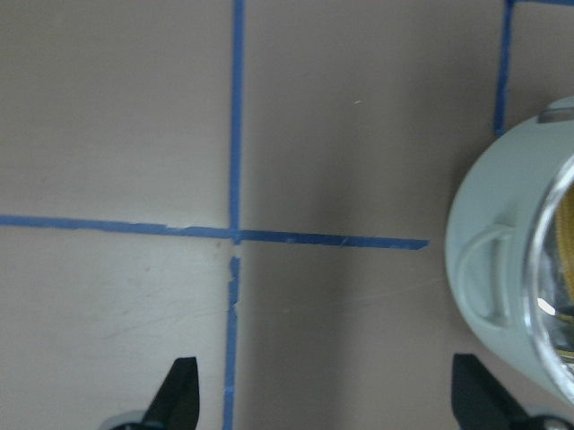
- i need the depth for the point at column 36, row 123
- That's 36.9 centimetres.
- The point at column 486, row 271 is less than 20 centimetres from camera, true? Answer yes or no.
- no
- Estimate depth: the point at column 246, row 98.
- 37.5 centimetres, roughly.
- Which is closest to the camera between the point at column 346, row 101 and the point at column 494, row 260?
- The nearer one is the point at column 494, row 260.
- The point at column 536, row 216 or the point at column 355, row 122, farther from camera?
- The farther one is the point at column 355, row 122.
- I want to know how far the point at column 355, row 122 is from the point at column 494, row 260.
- Just about 17.0 centimetres.
